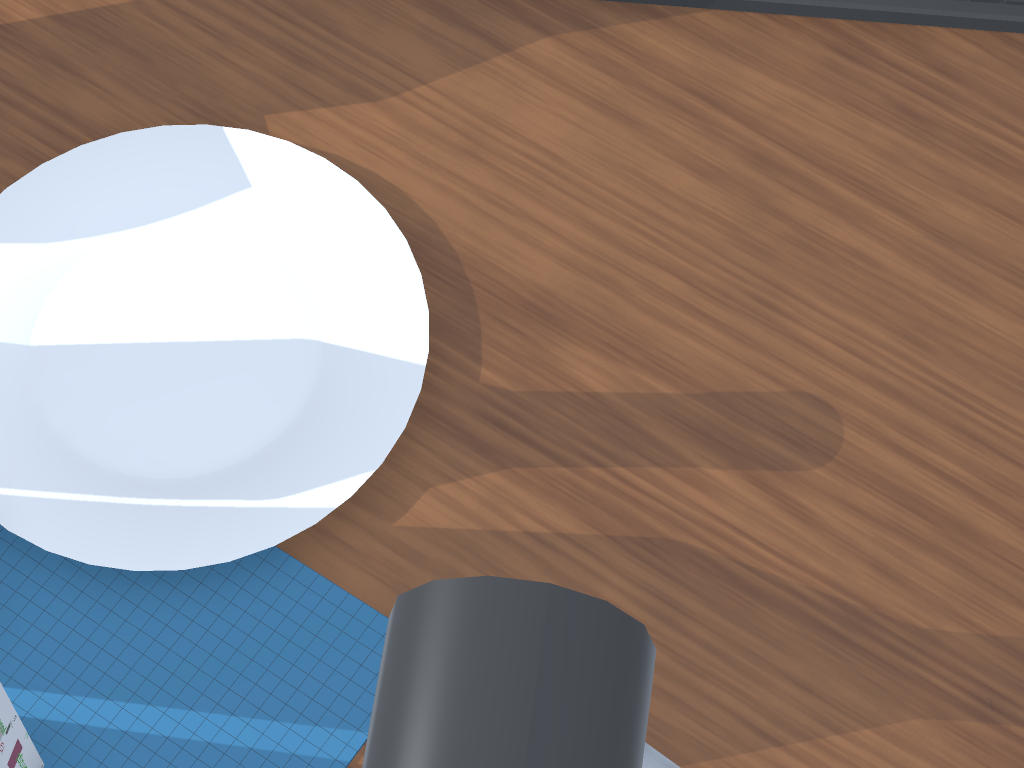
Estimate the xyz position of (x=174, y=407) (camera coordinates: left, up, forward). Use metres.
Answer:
(0.168, -0.012, 1.219)

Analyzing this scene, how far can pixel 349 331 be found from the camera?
123.3 cm

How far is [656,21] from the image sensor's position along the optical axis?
133.7 centimetres

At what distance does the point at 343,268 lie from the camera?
49.18 inches

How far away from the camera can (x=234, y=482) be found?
1.194 metres

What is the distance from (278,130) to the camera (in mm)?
1306

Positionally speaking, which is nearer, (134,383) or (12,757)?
(12,757)

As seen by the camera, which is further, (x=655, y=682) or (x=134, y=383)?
(x=134, y=383)

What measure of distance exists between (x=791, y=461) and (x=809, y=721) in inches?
5.35

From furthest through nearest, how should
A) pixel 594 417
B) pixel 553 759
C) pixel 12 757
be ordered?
pixel 594 417, pixel 12 757, pixel 553 759

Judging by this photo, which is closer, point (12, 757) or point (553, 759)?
point (553, 759)

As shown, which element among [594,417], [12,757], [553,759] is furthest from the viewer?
[594,417]

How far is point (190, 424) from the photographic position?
1.214m

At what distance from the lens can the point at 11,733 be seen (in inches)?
42.32

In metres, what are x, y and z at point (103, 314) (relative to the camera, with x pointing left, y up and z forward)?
(0.208, 0.035, 1.245)

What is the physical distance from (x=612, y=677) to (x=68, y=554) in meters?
0.483

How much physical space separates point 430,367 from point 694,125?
0.202 meters

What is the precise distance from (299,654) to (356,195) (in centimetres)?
25.0

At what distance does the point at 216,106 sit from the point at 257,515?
25.4 cm

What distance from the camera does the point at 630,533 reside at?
1189 millimetres

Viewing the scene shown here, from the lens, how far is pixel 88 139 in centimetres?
130.5

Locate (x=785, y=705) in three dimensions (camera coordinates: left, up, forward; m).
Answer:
(-0.128, -0.151, 1.145)

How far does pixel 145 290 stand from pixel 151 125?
0.351ft
